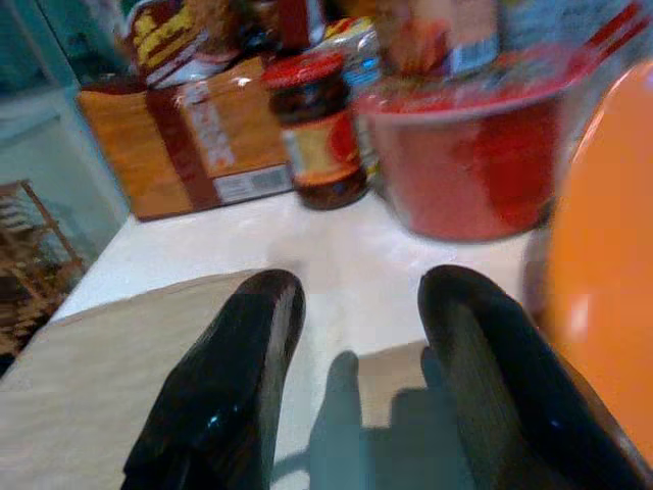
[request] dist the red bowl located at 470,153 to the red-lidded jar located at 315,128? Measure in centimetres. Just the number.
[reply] 12.8
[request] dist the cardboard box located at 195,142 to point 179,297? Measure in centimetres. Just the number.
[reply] 14.9
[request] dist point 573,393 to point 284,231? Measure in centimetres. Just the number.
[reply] 28.9
